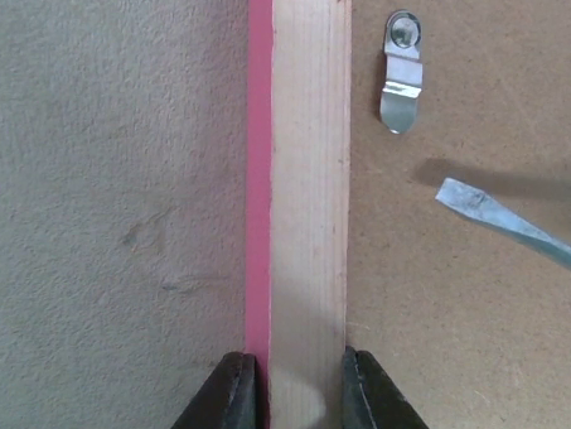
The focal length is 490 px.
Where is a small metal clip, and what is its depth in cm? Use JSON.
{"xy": [405, 34], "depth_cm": 10.2}
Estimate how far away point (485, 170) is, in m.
0.110
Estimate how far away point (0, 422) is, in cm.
8.9
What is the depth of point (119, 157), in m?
0.093
